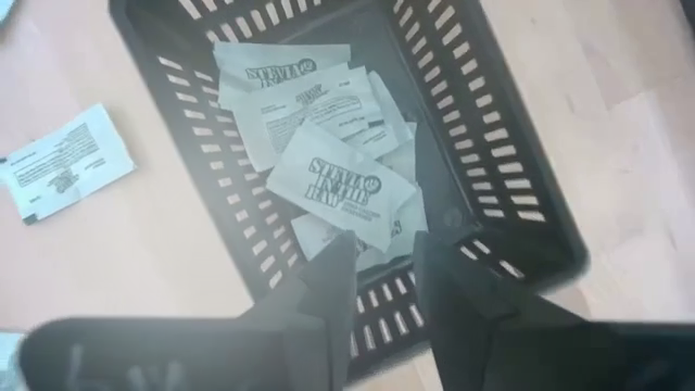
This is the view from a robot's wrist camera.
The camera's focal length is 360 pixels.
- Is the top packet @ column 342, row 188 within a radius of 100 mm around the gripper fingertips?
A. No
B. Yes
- B
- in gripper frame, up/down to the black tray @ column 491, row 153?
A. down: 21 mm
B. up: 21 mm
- B
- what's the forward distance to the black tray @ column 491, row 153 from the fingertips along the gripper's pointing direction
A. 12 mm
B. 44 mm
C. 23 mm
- B
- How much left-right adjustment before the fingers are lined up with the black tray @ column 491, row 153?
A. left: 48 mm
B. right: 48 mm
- B
